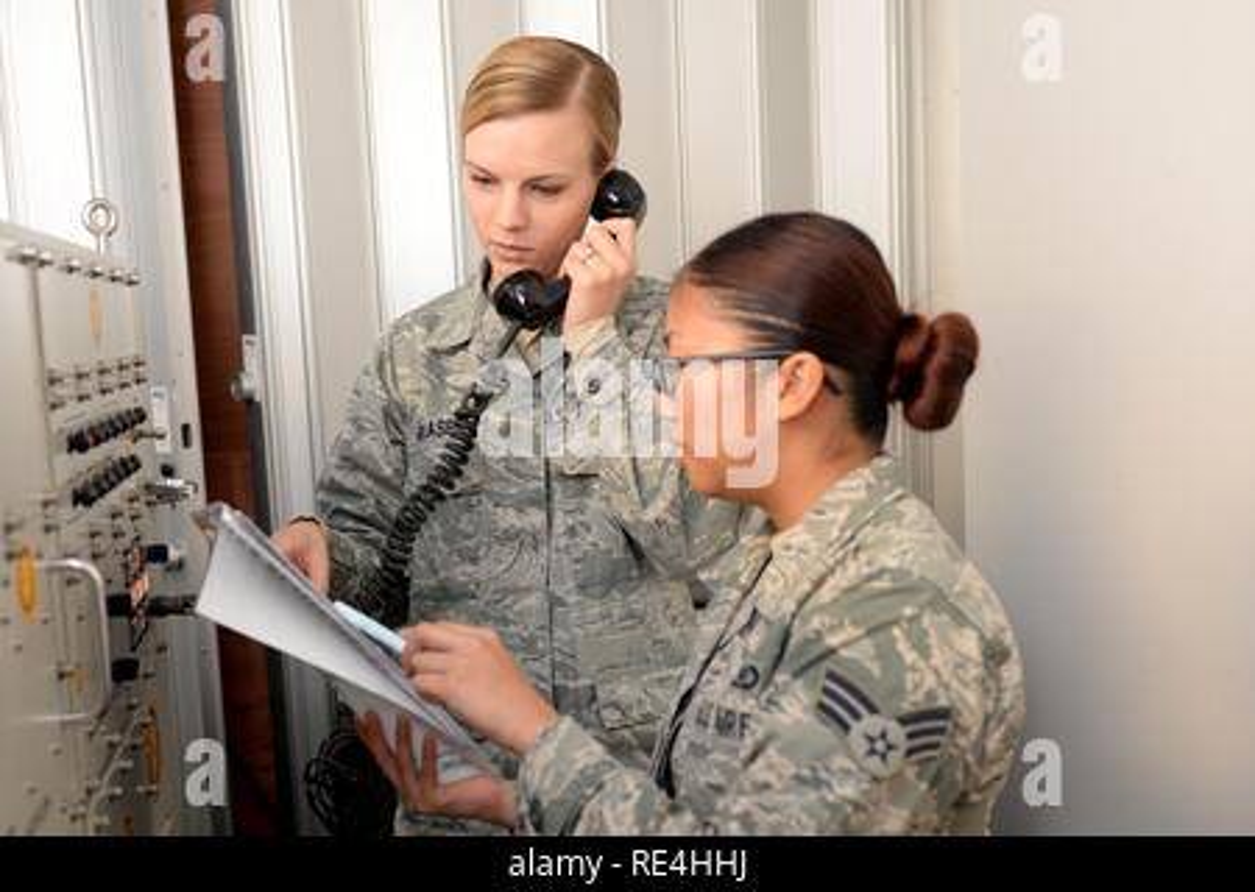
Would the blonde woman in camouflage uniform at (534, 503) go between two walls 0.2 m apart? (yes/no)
No.
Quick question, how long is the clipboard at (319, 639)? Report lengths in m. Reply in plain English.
That's around 0.31 m.
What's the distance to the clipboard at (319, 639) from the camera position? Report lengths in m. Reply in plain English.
Maybe 1.55 m.
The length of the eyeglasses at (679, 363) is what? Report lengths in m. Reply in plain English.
Roughly 0.15 m at its longest.
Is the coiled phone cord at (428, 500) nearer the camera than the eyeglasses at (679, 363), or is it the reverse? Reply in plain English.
The eyeglasses, it seems.
